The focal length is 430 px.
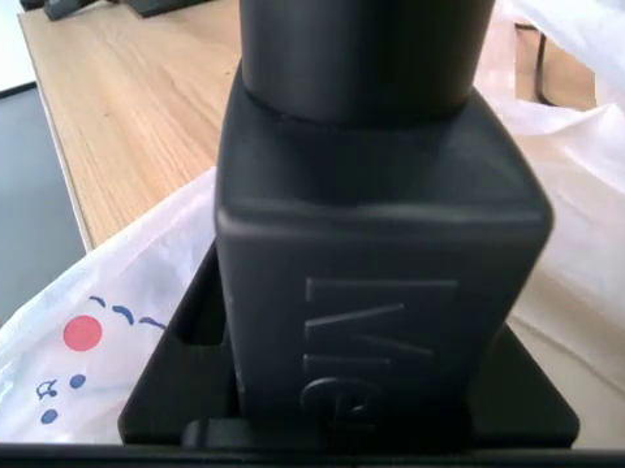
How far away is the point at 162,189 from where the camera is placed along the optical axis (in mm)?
326

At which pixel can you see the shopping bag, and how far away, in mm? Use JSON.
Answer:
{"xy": [607, 260], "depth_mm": 203}

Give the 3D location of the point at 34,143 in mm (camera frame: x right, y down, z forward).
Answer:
(-1676, -546, 2483)

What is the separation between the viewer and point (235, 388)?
73 millimetres

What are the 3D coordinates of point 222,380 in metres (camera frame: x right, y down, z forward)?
(-0.016, 0.025, 0.073)

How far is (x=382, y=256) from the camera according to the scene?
0.05 meters

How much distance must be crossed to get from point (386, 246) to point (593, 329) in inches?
7.58

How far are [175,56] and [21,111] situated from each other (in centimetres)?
308.2

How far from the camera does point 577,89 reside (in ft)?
1.24

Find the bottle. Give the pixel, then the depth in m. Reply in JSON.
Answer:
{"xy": [379, 247], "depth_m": 0.049}

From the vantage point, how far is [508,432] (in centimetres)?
6.9

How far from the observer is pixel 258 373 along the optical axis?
6.5 centimetres

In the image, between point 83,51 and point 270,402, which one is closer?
point 270,402

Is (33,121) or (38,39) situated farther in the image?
(33,121)

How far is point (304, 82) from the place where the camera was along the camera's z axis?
2.12 inches

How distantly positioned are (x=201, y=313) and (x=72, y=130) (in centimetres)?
41.2

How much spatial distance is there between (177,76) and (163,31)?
0.657ft

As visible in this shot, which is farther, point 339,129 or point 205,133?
point 205,133

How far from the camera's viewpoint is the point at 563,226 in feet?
0.71
